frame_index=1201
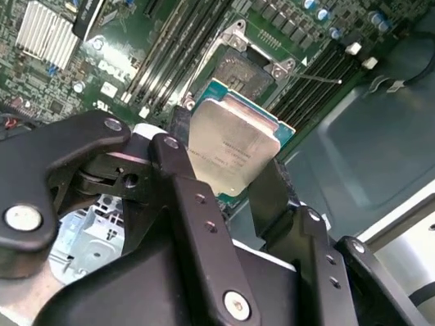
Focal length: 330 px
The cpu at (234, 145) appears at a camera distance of 0.146 m.
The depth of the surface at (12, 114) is 0.311 m.
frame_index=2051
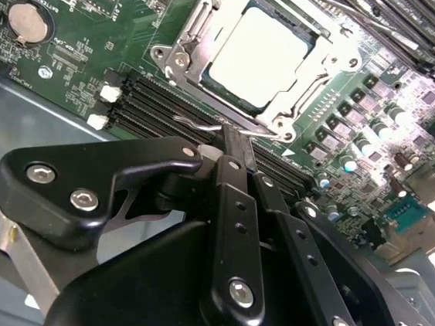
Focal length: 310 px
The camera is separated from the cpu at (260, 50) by 0.162 m.
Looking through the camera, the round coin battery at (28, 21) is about 0.158 m away.
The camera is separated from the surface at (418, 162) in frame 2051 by 0.208 m.
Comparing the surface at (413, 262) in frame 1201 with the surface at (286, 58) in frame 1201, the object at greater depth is the surface at (413, 262) in frame 1201.
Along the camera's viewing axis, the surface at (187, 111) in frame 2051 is 0.188 m out.
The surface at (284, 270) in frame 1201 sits 0.091 m from the camera.
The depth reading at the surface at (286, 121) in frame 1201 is 0.324 m.
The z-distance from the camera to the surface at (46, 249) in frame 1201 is 0.059 m.
